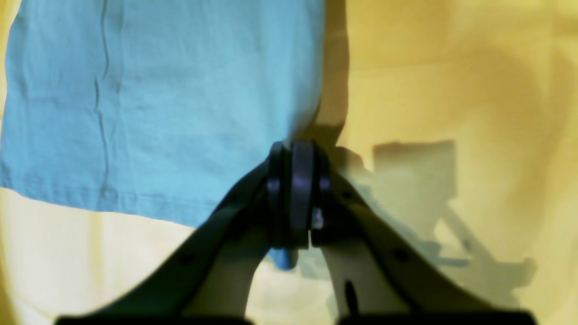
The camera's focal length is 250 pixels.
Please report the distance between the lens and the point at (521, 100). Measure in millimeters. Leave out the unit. 131
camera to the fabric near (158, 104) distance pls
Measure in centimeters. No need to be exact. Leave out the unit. 18
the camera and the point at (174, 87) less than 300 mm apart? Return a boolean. True
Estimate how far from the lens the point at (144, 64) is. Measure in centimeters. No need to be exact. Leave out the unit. 18
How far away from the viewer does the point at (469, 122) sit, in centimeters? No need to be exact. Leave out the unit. 14
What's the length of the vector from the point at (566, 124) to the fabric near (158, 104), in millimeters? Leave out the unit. 252
